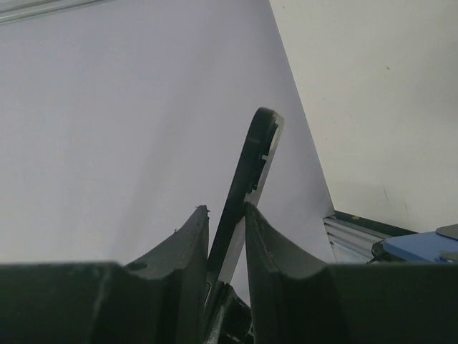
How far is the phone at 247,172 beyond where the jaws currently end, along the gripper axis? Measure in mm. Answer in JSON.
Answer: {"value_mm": 10}
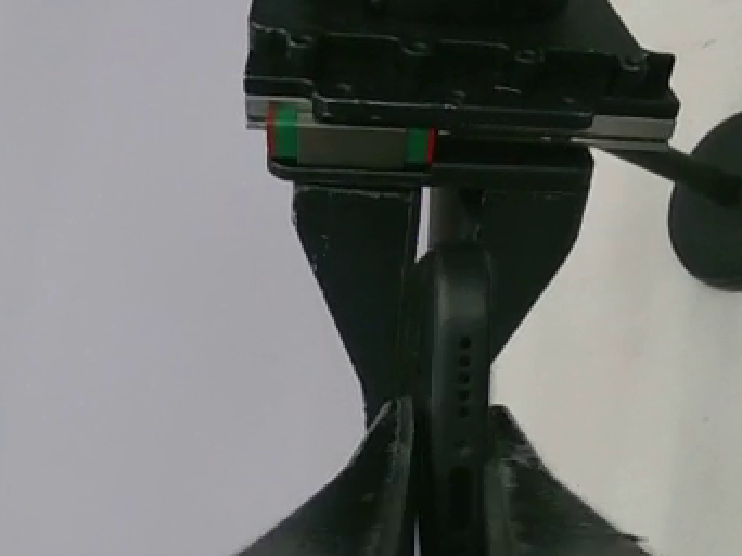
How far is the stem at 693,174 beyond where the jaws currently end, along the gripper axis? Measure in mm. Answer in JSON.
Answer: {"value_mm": 290}
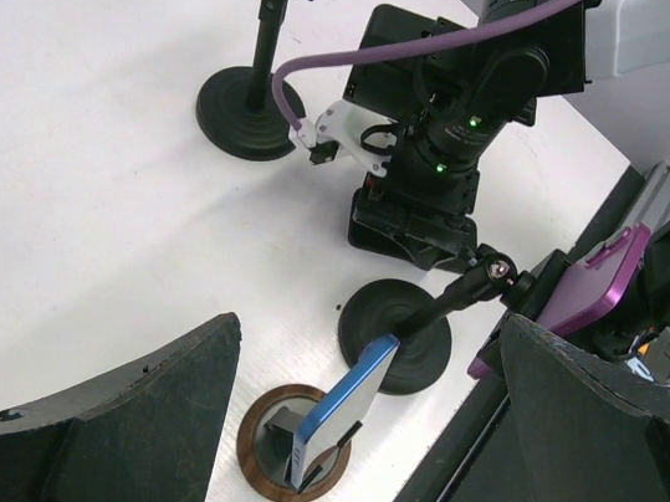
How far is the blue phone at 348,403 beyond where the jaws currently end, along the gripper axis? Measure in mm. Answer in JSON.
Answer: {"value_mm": 17}
